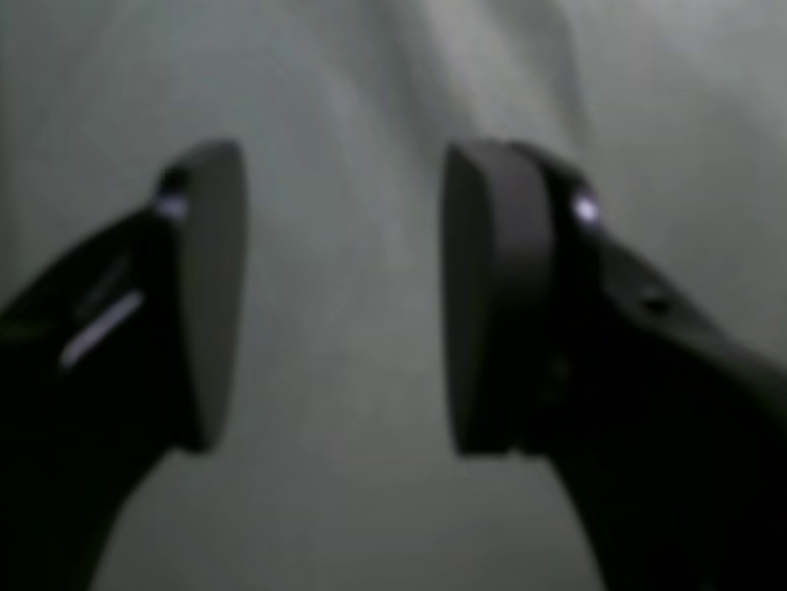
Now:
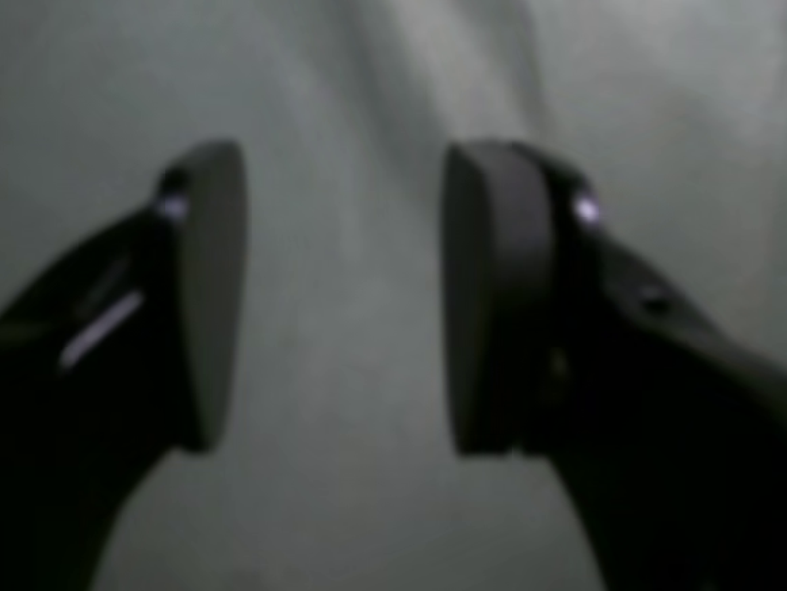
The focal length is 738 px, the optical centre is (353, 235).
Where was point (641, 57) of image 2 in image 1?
[678, 64]
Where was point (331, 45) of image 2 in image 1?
[371, 60]
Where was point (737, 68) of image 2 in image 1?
[775, 72]
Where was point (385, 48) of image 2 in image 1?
[425, 61]
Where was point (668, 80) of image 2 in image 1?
[706, 86]
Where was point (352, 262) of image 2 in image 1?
[400, 273]
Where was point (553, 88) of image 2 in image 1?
[591, 97]
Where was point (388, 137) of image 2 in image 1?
[430, 150]
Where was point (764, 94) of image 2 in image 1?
out of view
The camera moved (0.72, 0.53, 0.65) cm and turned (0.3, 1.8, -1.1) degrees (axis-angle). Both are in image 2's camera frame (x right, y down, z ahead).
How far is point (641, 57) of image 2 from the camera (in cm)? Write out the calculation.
Same point in image 1: (678, 64)
Lens distortion: small
With the camera's turn undone = (678, 64) rotated by (-0.3, -1.8, 1.1) degrees = (653, 76)
Shift in y = 76 - 57 = 19 px
Pixels from centre = 76 - 235 = -159 px
Depth = (focal length · move down - pixels from centre · move ahead) / shift = (738 · 0.53 - (-159) · 0.65) / 19 = (391.14 - (-103.35)) / 19 = 494.49 / 19 = 26.0 cm
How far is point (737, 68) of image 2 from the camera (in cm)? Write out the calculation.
Same point in image 1: (775, 72)
Lens distortion: small
With the camera's turn undone = (775, 72) rotated by (-0.3, -1.8, 1.1) degrees = (747, 87)
Shift in y = 87 - 68 = 19 px
Pixels from centre = 87 - 235 = -148 px
Depth = (focal length · move down - pixels from centre · move ahead) / shift = (738 · 0.53 - (-148) · 0.65) / 19 = (391.14 - (-96.2)) / 19 = 487.34 / 19 = 25.6 cm
